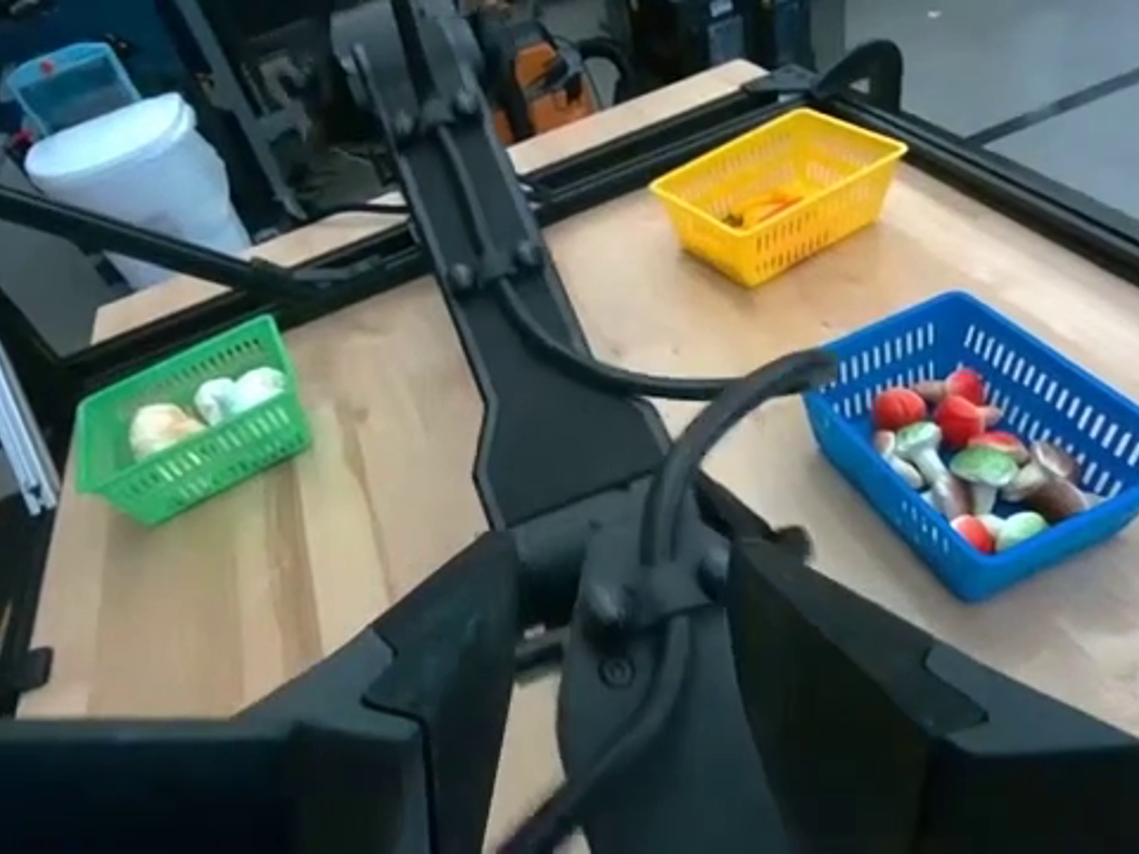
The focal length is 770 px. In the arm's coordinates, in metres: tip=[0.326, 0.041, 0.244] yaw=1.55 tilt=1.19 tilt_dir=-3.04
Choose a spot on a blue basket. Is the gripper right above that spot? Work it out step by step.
Blue basket: pixel (1061, 406)
Where the gripper would land: (699, 731)
Offset right in the image ≈ 0.181 m
Offset up in the image ≈ 0.216 m
Image right, in the arm's axes = (cos(yaw), sin(yaw)) = (cos(1.55), sin(1.55)) = (0.021, 1.000)
Image up, in the arm's axes = (-sin(yaw), cos(yaw)) = (-1.000, 0.021)
Move = offset right × image right + offset up × image up = 0.181 × (0.021, 1.000) + 0.216 × (-1.000, 0.021) = (-0.212, 0.186) m
Goal = tip + move = (0.326, 0.041) + (-0.212, 0.186) = (0.114, 0.227) m
Distance to move = √((-0.212)² + 0.186²) = 0.282 m
Lined up (within 0.02 m)? 0.282 ≥ 0.02, so no
